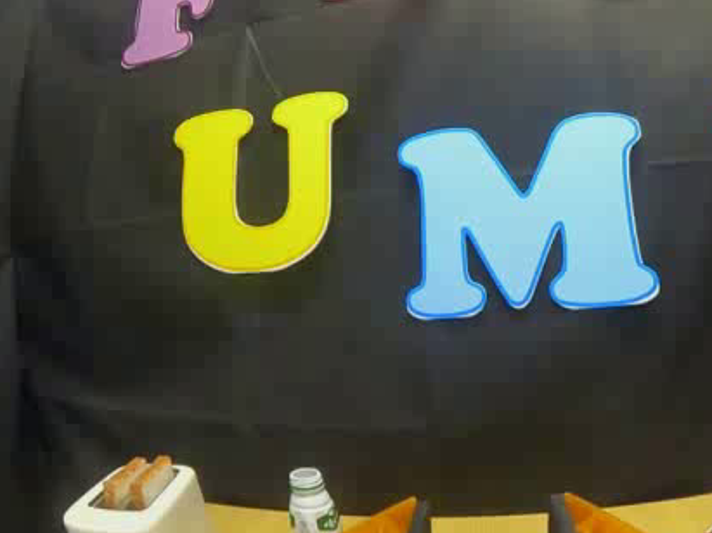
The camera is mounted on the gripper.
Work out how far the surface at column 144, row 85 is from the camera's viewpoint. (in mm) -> 804mm
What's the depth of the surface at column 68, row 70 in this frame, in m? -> 0.841m
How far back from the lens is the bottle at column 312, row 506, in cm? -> 55.1cm
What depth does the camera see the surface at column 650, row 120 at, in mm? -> 638mm
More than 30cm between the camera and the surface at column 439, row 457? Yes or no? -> yes
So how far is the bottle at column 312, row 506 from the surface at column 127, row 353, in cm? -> 42.7cm
